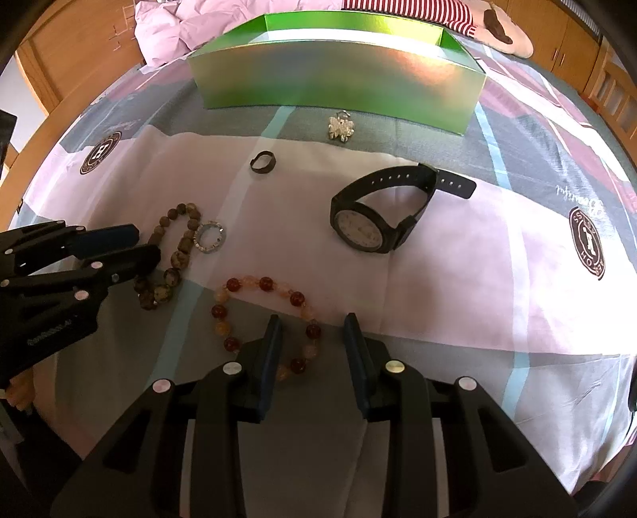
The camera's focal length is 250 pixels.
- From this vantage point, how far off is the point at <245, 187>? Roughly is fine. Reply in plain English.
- Relative to the camera, the point at <245, 187> sits at a depth of 0.16 metres.
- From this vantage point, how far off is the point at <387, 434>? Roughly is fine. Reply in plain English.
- Relative to the camera, the point at <387, 434> sits at a depth of 0.10 metres.
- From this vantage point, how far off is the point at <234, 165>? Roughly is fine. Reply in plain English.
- Relative to the camera, the point at <234, 165> sits at a depth of 0.17 metres.
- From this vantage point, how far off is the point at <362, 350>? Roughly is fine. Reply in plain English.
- Relative to the camera, the point at <362, 350> sits at a depth of 0.09 metres.
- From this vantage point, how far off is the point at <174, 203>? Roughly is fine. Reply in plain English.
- Relative to the camera, the point at <174, 203> sits at a depth of 0.16 metres.
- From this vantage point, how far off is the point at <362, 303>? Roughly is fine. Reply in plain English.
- Relative to the camera, the point at <362, 303> sits at a depth of 0.13 metres.
